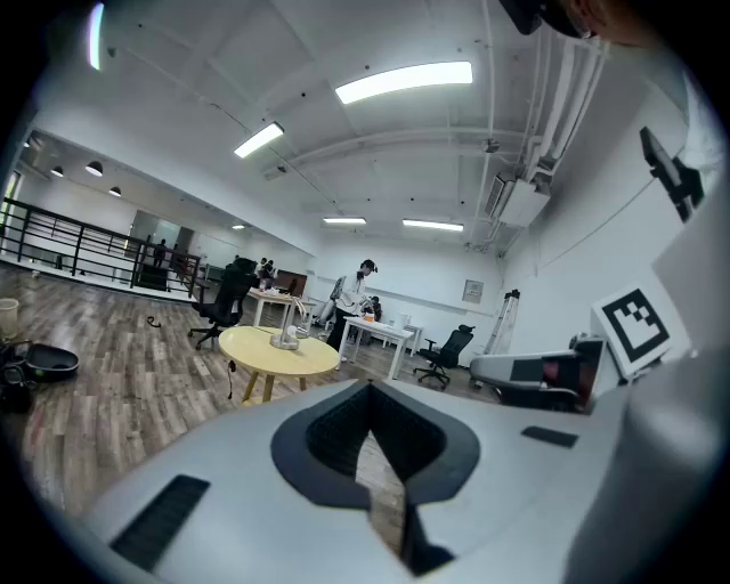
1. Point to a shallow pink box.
Not in this picture.
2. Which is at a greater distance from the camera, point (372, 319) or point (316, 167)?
Point (316, 167).
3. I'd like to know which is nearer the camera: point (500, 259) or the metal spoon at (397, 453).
Can't see any metal spoon.
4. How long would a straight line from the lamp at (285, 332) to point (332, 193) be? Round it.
Roughly 14 ft.
